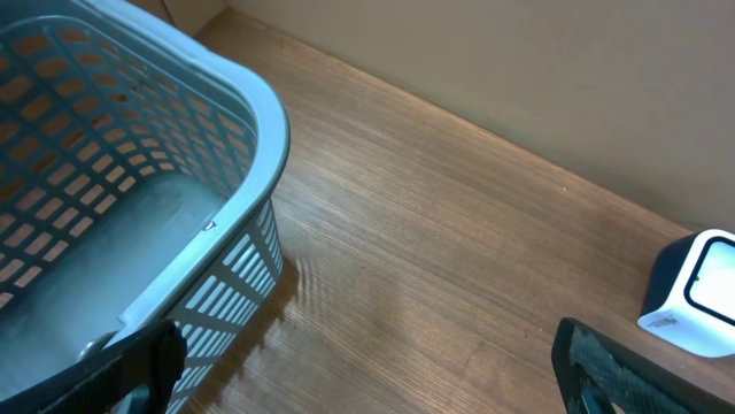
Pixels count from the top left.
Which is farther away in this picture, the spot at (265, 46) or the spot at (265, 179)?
the spot at (265, 46)

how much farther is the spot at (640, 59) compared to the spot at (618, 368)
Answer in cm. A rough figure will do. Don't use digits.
thirty-two centimetres

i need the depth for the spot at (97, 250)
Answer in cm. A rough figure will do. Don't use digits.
forty-five centimetres

